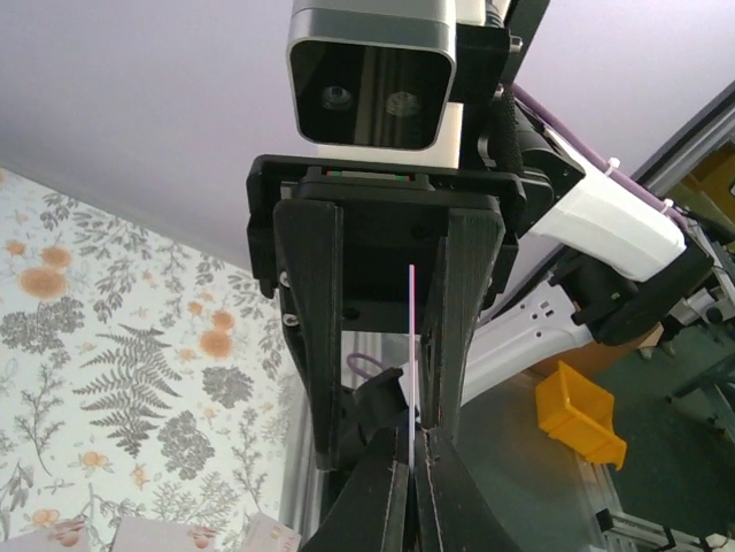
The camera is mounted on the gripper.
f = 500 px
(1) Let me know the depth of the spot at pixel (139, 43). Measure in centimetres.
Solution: 60.4 centimetres
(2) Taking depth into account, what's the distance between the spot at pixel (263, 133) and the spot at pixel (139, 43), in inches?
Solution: 6.8 inches
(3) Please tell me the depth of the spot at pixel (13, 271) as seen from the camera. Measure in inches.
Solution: 22.0 inches
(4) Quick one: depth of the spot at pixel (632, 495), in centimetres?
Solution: 216.9 centimetres
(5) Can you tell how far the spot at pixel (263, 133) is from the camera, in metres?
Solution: 0.675 metres
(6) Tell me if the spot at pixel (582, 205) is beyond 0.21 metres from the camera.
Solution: Yes
